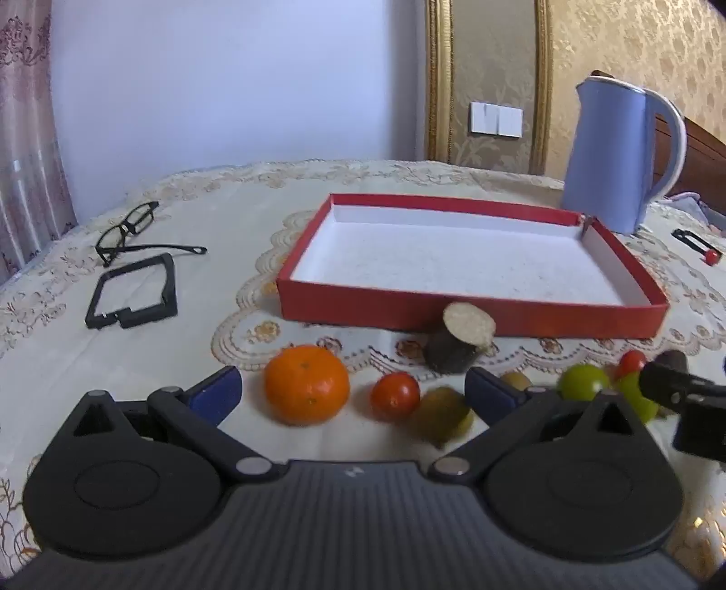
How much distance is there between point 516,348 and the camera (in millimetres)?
207

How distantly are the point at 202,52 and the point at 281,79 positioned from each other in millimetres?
257

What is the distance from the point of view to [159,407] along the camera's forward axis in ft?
0.257

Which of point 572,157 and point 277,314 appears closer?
point 277,314

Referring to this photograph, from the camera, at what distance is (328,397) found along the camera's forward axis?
0.154 m

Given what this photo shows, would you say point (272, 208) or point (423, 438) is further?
point (272, 208)

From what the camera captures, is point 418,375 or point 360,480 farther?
point 418,375

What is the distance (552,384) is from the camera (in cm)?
17.7

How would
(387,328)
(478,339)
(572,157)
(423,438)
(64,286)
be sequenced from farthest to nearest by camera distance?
1. (572,157)
2. (64,286)
3. (387,328)
4. (478,339)
5. (423,438)

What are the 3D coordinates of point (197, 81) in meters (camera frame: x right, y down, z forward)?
(-0.448, -0.586, 0.759)

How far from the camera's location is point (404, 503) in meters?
0.050

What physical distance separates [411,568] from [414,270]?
26.2 cm

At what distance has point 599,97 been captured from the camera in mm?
331

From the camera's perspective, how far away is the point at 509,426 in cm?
7.2

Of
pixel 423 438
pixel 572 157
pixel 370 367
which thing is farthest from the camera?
pixel 572 157

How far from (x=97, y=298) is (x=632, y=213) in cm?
68.2

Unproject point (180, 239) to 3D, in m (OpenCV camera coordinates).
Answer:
(-0.206, -0.055, 0.362)

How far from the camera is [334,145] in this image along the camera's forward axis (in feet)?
2.992

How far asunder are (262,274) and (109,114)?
0.978 m

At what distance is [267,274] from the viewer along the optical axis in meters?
0.290

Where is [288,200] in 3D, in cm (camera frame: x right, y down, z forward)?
(-9.2, -12.0, 45.7)

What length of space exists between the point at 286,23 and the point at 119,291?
851 millimetres

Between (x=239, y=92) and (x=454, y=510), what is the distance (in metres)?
1.009
